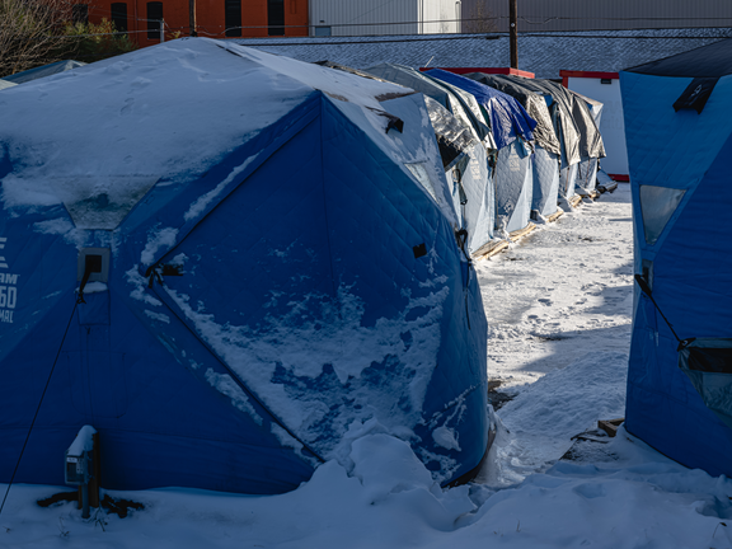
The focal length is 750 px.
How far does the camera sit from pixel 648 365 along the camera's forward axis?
4.14 metres

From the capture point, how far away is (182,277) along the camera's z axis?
3.35 metres

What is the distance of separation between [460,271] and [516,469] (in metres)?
1.17

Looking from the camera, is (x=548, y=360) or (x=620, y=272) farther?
(x=620, y=272)

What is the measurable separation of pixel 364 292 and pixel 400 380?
461 millimetres

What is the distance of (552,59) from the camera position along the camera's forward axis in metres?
30.3

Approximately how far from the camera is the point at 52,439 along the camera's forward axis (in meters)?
3.47

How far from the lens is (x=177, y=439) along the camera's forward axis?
340 centimetres

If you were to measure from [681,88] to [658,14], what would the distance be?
1449 inches

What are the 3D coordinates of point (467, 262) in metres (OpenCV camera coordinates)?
(0.57, -0.07, 4.25)

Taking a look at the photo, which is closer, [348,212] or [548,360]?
[348,212]

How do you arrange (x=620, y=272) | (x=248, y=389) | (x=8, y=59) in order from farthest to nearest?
(x=8, y=59) → (x=620, y=272) → (x=248, y=389)

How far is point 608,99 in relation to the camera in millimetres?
20777

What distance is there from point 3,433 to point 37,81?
1.98 m

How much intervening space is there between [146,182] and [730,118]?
268 cm

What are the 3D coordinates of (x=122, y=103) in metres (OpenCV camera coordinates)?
(-1.22, -0.86, 3.76)

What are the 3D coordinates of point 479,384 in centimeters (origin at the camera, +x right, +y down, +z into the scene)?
(64, 61, 418)

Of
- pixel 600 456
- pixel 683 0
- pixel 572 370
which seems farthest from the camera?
pixel 683 0

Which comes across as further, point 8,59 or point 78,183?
point 8,59

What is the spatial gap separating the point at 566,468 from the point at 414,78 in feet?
24.0

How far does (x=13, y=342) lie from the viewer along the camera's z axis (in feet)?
11.5

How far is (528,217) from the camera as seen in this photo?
13.0m

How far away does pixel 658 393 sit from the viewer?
13.4 feet
